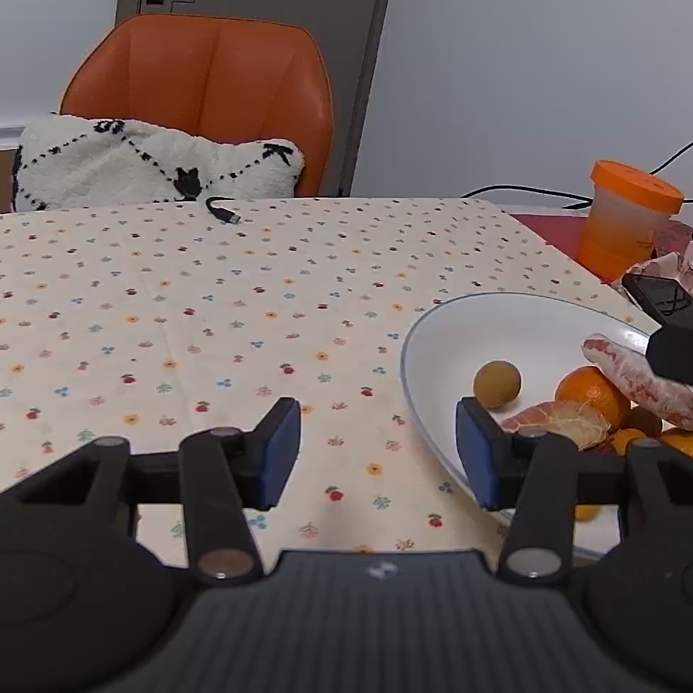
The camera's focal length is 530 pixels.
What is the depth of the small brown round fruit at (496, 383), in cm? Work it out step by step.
Actual size ≈ 2.5 cm
Edge pixels: (484, 365), (510, 402)
Apparent size = √((510 − 484)² + (402 − 365)²) = 45 px
Distance from the camera = focal length × actual size / apparent size = 530 × 2.5 / 45 = 29.4 cm
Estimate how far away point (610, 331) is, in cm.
33.2
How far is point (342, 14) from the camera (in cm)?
161.0
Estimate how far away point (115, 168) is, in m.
0.704
